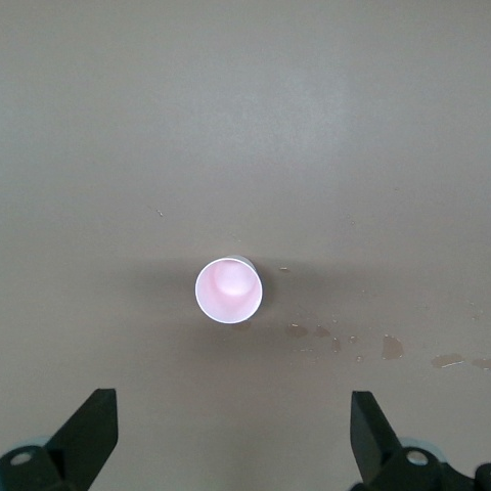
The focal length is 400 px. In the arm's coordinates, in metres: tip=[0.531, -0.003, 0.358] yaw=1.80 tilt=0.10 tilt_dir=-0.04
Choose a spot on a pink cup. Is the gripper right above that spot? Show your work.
Pink cup: pixel (229, 286)
Going straight down, the gripper lands at: (260, 247)
Offset right in the picture ≈ -0.042 m
Offset up in the picture ≈ -0.051 m
Picture right, in the arm's axes = (cos(yaw), sin(yaw)) = (cos(1.80), sin(1.80)) = (-0.227, 0.974)
Picture up, in the arm's axes = (-sin(yaw), cos(yaw)) = (-0.974, -0.227)
Move = offset right × picture right + offset up × picture up = -0.042 × (-0.227, 0.974) + (-0.051) × (-0.974, -0.227) = (0.059, -0.029) m
New position = tip + move = (0.531, -0.003) + (0.059, -0.029) = (0.590, -0.032) m
Distance to move = √(0.059² + (-0.029)²) = 0.066 m
Lined up (within 0.02 m)? 0.066 ≥ 0.02, so no
